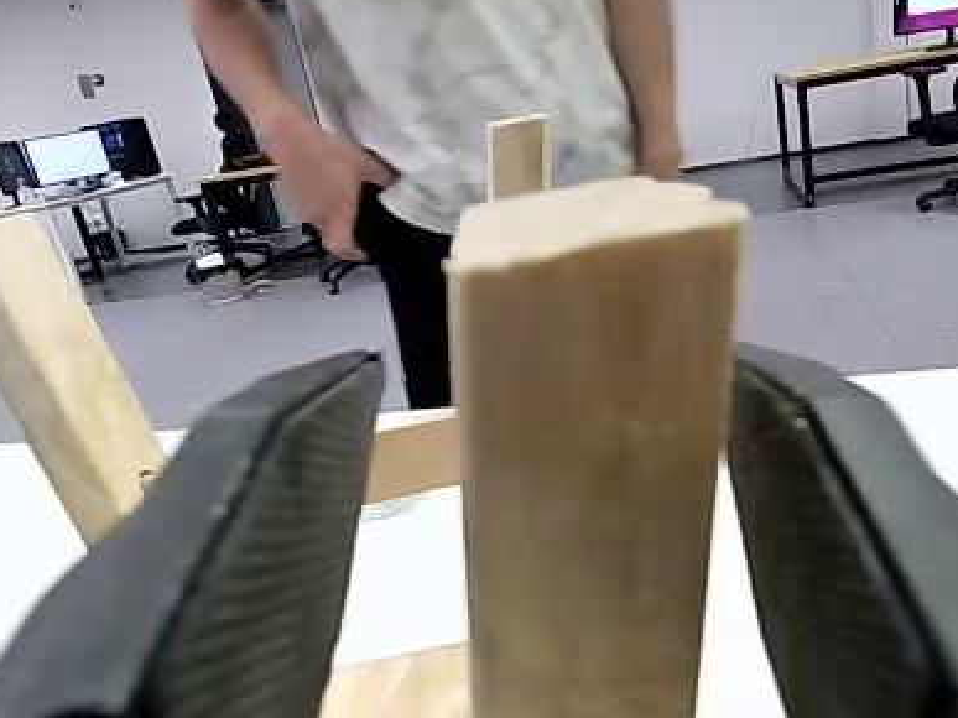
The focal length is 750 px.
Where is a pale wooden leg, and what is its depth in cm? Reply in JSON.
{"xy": [592, 290], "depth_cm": 7.7}
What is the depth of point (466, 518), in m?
0.085
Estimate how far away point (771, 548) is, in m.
0.087
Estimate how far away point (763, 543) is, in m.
0.088
